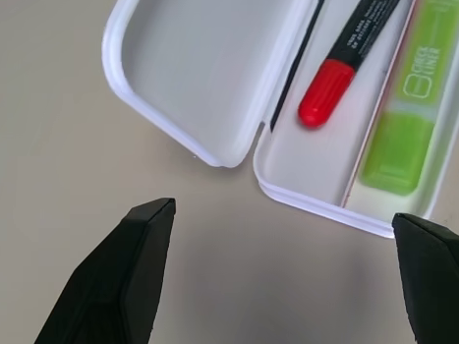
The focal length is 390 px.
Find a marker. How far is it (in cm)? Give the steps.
Location: (347, 56)
Opposite edges: (341, 34), (368, 50)
Span in the image = √((368 − 341)² + (50 − 34)²) = 31 px
Actual span ≈ 1.6 cm
Distance = focal length × actual span / span in the image = 390 × 1.6 / 31 = 20.1 cm
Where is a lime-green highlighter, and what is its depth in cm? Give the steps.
Location: (394, 156)
Opposite edges: (390, 81), (442, 96)
Span in the image = √((442 − 390)² + (96 − 81)²) = 54 px
Actual span ≈ 2.5 cm
Distance = focal length × actual span / span in the image = 390 × 2.5 / 54 = 18.1 cm
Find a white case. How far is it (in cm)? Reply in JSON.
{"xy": [202, 46], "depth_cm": 15.8}
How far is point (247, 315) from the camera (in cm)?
18.5
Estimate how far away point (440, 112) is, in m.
0.188
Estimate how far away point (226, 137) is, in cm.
18.2
